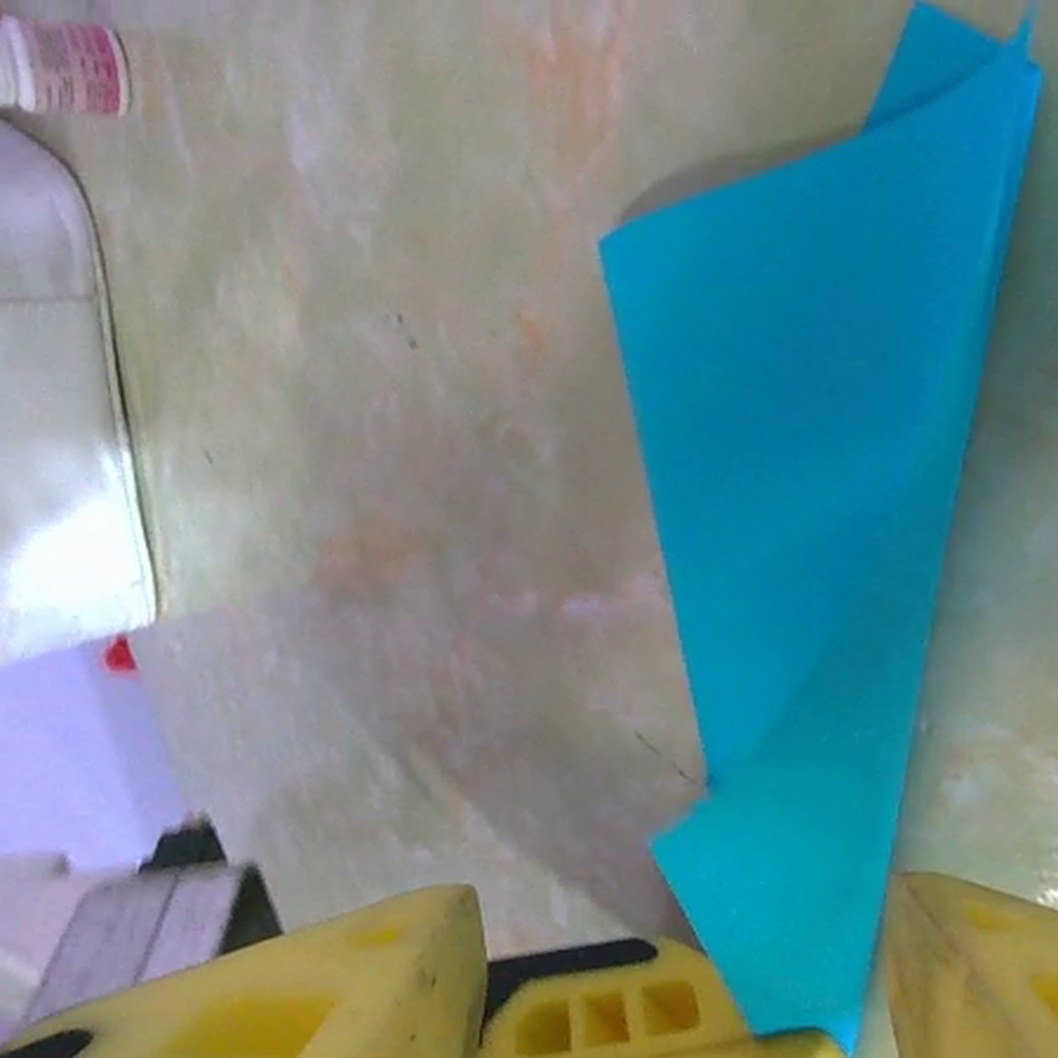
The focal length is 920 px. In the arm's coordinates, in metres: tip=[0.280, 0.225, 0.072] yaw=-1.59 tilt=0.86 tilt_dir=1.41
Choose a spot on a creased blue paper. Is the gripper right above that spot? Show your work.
Creased blue paper: at (805, 306)
Going straight down, the gripper lands at: (998, 725)
Offset right in the image ≈ -0.034 m
Offset up in the image ≈ 0.057 m
Image right, in the arm's axes = (cos(yaw), sin(yaw)) = (cos(-1.59), sin(-1.59)) = (-0.019, -1.000)
Image up, in the arm's axes = (-sin(yaw), cos(yaw)) = (1.000, -0.019)
Move = offset right × image right + offset up × image up = -0.034 × (-0.019, -1.000) + 0.057 × (1.000, -0.019) = (0.058, 0.033) m
Goal = tip + move = (0.280, 0.225) + (0.058, 0.033) = (0.338, 0.258) m
Length of the move = √(0.058² + 0.033²) = 0.067 m
Lined up (within 0.02 m)? 0.067 ≥ 0.02, so no
